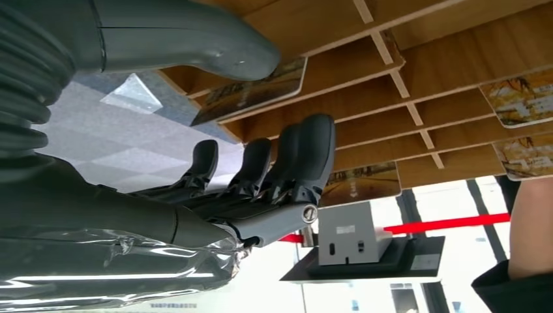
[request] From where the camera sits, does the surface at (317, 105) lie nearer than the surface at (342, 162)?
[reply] yep
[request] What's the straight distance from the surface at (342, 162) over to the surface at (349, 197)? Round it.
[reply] 3 centimeters
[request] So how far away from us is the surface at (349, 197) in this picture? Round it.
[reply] 24 centimeters
